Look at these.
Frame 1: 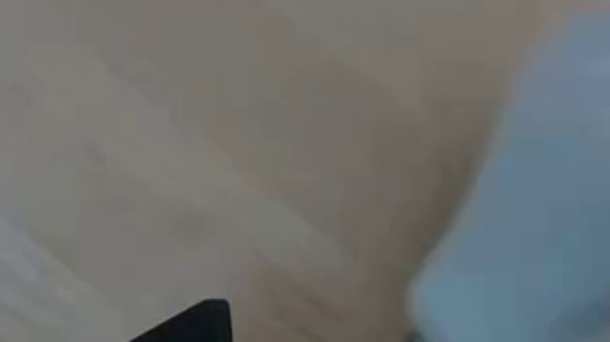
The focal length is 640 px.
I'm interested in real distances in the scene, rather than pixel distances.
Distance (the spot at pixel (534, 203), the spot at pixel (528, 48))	57 mm.
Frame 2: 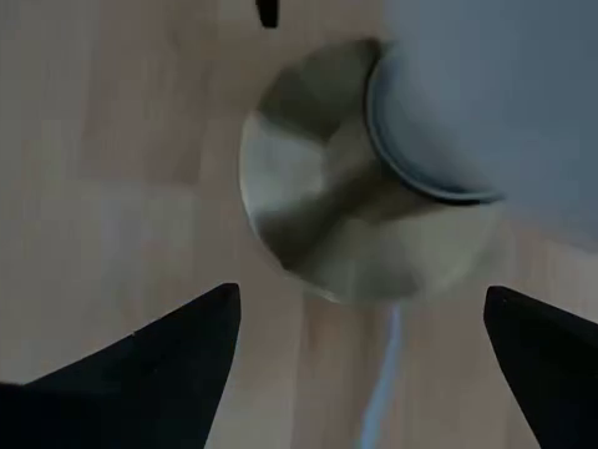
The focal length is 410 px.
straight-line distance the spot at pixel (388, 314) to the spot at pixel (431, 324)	18 mm.
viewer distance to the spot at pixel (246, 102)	154 mm.
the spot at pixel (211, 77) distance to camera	154 mm.
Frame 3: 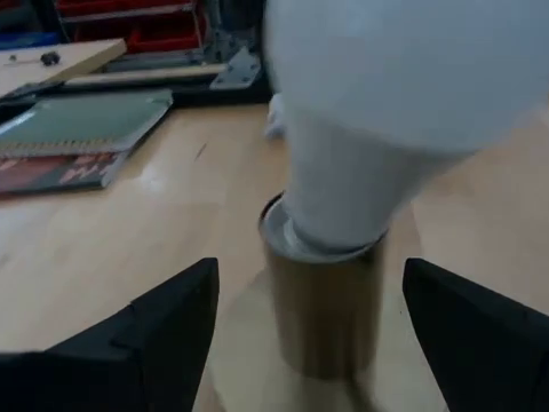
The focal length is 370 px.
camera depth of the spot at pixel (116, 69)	765 mm.
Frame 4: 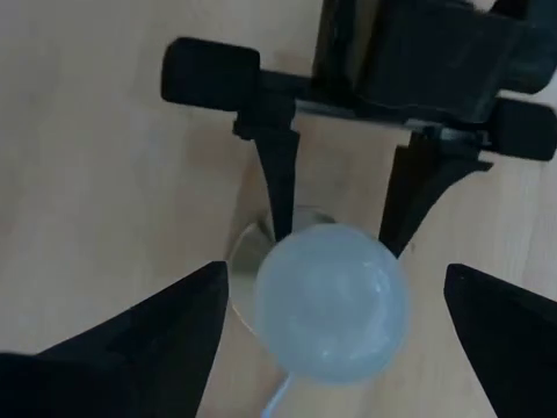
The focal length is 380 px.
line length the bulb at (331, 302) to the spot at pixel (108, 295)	177 mm.
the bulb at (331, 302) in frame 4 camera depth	130 mm.
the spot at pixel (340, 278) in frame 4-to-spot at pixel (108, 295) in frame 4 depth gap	119 mm.
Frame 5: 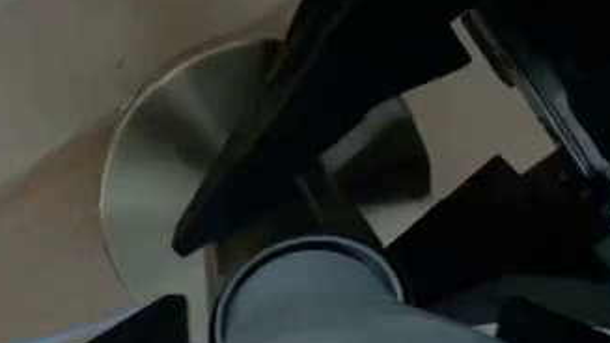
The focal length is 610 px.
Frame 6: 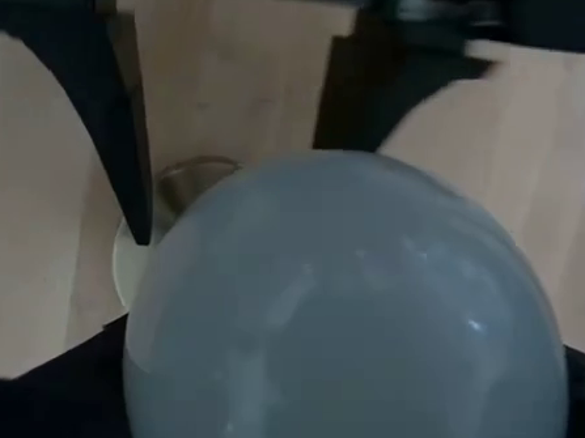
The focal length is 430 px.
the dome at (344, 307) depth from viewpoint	56 mm.
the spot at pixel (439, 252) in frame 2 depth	156 mm.
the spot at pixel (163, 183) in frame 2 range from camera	150 mm.
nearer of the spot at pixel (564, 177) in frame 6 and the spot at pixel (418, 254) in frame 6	The spot at pixel (418, 254) in frame 6.
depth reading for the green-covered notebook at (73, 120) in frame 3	383 mm.
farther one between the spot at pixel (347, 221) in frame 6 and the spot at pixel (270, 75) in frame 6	The spot at pixel (270, 75) in frame 6.
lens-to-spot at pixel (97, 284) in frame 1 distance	155 mm.
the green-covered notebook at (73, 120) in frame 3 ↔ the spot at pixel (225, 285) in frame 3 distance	290 mm.
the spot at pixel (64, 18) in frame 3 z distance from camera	2509 mm.
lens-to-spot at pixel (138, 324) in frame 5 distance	89 mm.
